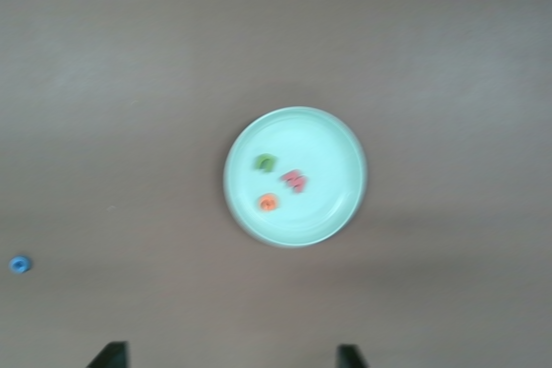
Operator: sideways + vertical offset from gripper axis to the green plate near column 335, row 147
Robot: 4.8 inches to the right, 4.9 inches up
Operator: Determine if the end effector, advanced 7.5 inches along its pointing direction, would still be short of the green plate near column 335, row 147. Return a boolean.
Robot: true
